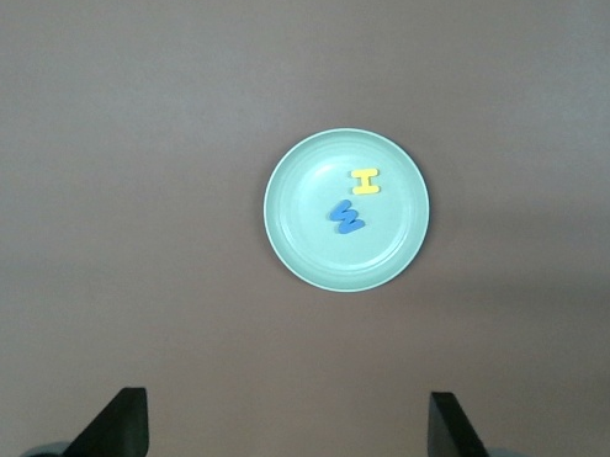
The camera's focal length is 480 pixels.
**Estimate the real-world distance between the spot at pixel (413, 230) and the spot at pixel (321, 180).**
About 129 mm

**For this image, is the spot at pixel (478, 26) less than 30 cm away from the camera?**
No

